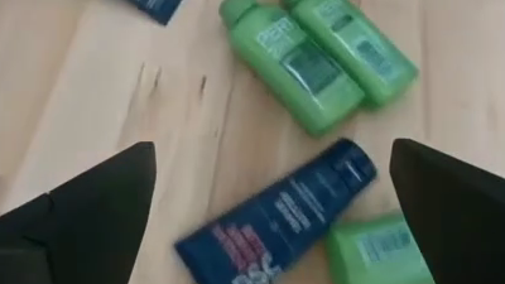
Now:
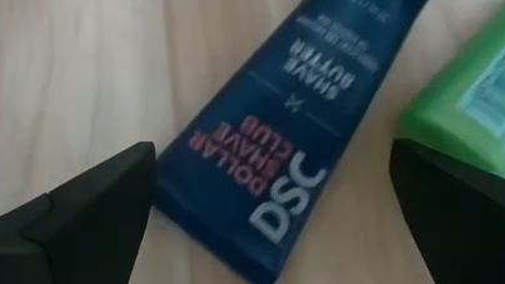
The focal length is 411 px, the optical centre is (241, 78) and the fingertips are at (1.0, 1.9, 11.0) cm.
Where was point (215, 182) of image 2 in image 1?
[219, 255]
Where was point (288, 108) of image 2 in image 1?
[271, 228]
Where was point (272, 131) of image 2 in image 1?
[257, 237]
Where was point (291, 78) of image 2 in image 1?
[278, 213]
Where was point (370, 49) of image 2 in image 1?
[324, 212]
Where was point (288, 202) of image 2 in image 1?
[255, 278]
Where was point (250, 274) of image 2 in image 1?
out of view
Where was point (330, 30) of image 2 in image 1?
[304, 192]
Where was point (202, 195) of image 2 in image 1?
[210, 261]
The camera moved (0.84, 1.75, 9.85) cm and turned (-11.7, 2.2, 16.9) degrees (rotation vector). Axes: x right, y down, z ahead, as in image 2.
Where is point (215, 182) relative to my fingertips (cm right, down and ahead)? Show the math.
Same point in image 1: (219, 255)
Lens distortion: small
With the camera's turn undone = (219, 255) rotated by (11.7, -2.2, -16.9) degrees = (243, 165)
Disparity in x = 243 - 215 = 28 px
Pixels from centre = 243 - 241 = 2 px
Depth = (focal length · move right - pixels from centre · move ahead) / disparity = (411 · 0.84 - 2 · 9.85) / 28 = (345.24 - 19.7) / 28 = 325.54 / 28 = 11.6 cm
Right of the camera = (x - centre x) · depth / focal length = (215 - 241) · 11.6 / 411 = -0.7 cm
Down from the camera = (y - centre y) · depth / focal length = (182 - 78) · 11.6 / 411 = 2.9 cm
Offset = (right, down, depth) - fingertips = (-0.7, 2.9, 11.6) - (1.0, 1.9, 11.0) = (-1.7, 1.0, 0.6) cm
If I closed now, would that point be between the fingertips? maybe
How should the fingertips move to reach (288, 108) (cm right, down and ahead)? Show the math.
Same point in image 1: (271, 228)
Lens distortion: small, but the parallax is too slight for a reliable depth
Estimated depth ≈ 11.2 cm
Right of the camera = (x - centre x) · depth / focal length = (288 - 241) · 11.2 / 411 = 1.3 cm
Down from the camera = (y - centre y) · depth / focal length = (108 - 78) · 11.2 / 411 = 0.8 cm
Offset = (right, down, depth) - fingertips = (1.3, 0.8, 11.2) - (1.0, 1.9, 11.0) = (0.3, -1.1, 0.2) cm
If I closed now, would that point be between the fingertips? maybe
